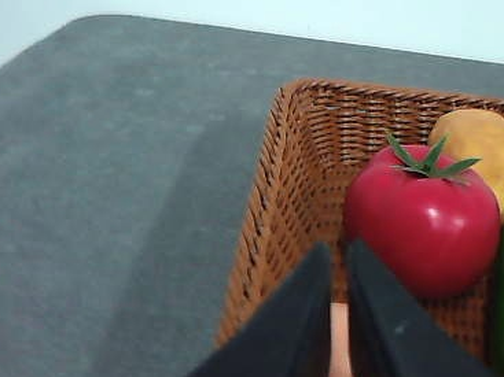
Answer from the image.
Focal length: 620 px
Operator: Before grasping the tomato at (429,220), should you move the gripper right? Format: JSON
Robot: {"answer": true}
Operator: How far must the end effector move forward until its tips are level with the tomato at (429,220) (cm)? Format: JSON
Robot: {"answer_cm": 15.5}
